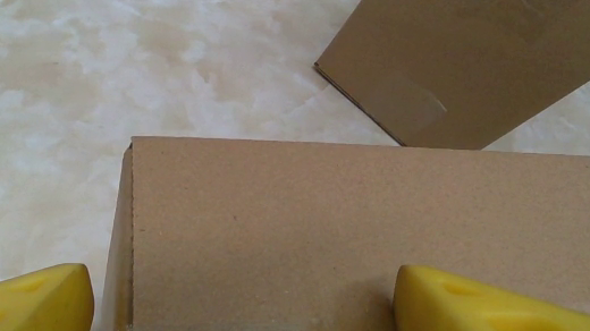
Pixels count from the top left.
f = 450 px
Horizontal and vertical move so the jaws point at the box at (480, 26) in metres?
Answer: right by 0.142 m, then up by 0.010 m
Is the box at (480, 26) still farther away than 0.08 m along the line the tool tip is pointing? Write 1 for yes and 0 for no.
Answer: 1
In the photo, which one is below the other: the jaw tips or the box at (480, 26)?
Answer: the jaw tips
